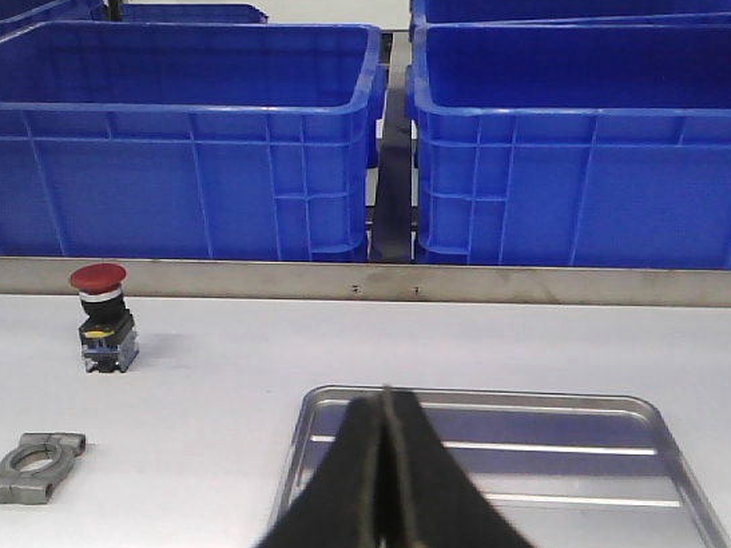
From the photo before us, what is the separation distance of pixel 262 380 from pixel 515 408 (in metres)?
0.18

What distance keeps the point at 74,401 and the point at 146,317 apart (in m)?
0.12

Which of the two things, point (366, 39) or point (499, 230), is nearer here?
point (499, 230)

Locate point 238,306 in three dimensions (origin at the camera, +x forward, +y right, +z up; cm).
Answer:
(58.7, -11.3, -2.9)

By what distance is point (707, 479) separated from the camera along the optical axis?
37.6cm

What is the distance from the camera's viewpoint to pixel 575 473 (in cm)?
37.9

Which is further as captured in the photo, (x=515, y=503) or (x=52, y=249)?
(x=52, y=249)

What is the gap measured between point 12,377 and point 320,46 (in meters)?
0.49

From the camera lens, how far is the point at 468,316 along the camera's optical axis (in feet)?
1.83

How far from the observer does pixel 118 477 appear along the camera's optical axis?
39.2cm

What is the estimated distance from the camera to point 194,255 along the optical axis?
606mm

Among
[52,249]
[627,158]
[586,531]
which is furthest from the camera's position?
[52,249]

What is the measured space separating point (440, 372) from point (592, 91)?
0.44 meters

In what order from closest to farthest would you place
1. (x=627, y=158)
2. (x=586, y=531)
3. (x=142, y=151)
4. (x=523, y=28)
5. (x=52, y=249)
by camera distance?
1. (x=586, y=531)
2. (x=627, y=158)
3. (x=142, y=151)
4. (x=52, y=249)
5. (x=523, y=28)

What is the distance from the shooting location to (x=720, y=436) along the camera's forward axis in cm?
40.9

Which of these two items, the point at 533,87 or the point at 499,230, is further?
the point at 533,87

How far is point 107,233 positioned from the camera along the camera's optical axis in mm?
603

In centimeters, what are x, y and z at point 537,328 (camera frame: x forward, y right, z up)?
(53.7, 14.2, -4.5)

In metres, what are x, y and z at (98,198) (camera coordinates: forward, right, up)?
(0.583, -0.235, 0.066)

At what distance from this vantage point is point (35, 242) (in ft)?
2.02

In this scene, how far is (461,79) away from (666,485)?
522 millimetres

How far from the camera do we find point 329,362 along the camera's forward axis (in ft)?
1.64

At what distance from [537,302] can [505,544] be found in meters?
0.53
